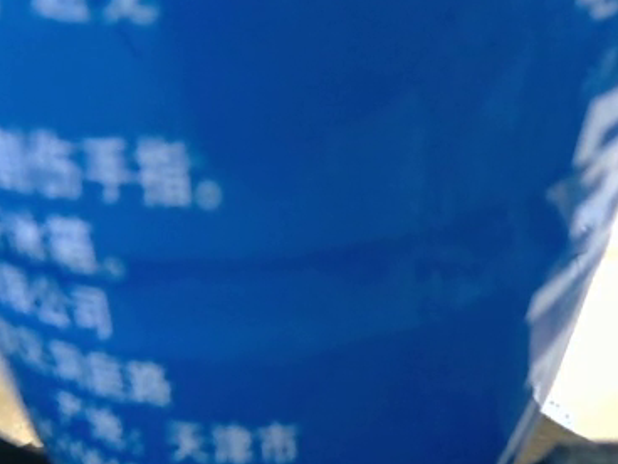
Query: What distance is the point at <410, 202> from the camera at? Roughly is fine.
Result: 2 inches
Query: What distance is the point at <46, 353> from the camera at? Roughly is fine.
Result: 2 inches
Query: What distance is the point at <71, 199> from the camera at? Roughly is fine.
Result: 2 inches
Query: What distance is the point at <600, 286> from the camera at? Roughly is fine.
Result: 13 inches
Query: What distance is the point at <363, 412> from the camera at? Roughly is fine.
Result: 2 inches
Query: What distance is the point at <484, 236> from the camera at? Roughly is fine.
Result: 2 inches
